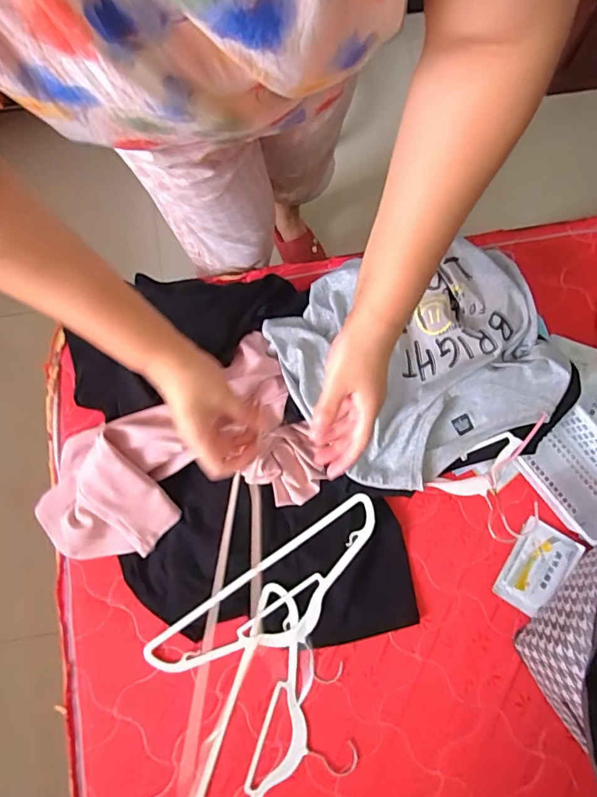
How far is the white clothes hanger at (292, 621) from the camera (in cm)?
74.1
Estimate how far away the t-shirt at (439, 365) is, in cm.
77.2
